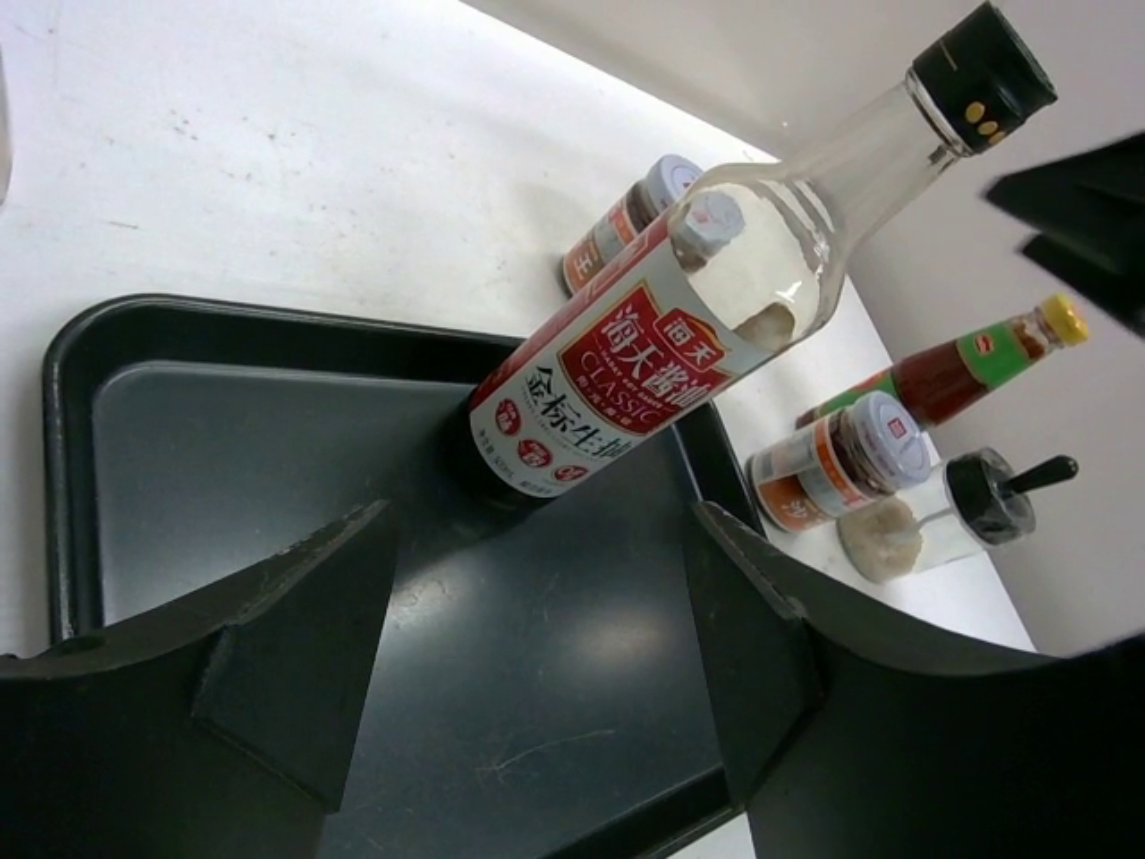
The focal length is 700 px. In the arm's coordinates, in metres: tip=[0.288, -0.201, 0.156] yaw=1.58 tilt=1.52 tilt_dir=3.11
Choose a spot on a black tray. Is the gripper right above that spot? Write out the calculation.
Black tray: pixel (539, 716)
Going straight down, the gripper lands at: (299, 679)
Error right in the picture ≈ 0.102 m
Error up in the picture ≈ 0.003 m
Picture right, in the arm's axes = (cos(yaw), sin(yaw)) = (cos(1.58), sin(1.58)) = (-0.009, 1.000)
Picture up, in the arm's axes = (-sin(yaw), cos(yaw)) = (-1.000, -0.009)
Move = error right × picture right + error up × picture up = 0.102 × (-0.009, 1.000) + 0.003 × (-1.000, -0.009) = (-0.004, 0.102) m
New position = tip + move = (0.288, -0.201) + (-0.004, 0.102) = (0.284, -0.099) m
Distance to move = √((-0.004)² + 0.102²) = 0.102 m
Lined up (within 0.02 m)? 0.102 ≥ 0.02, so no
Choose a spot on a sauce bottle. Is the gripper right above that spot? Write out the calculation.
Sauce bottle: pixel (949, 376)
Going straight down, the gripper lands at: (299, 679)
Error right in the picture ≈ 0.345 m
Error up in the picture ≈ 0.230 m
Picture right, in the arm's axes = (cos(yaw), sin(yaw)) = (cos(1.58), sin(1.58)) = (-0.009, 1.000)
Picture up, in the arm's axes = (-sin(yaw), cos(yaw)) = (-1.000, -0.009)
Move = error right × picture right + error up × picture up = 0.345 × (-0.009, 1.000) + 0.230 × (-1.000, -0.009) = (-0.233, 0.343) m
New position = tip + move = (0.288, -0.201) + (-0.233, 0.343) = (0.055, 0.142) m
Distance to move = √((-0.233)² + 0.343²) = 0.415 m
Lined up (within 0.02 m)? 0.415 ≥ 0.02, so no
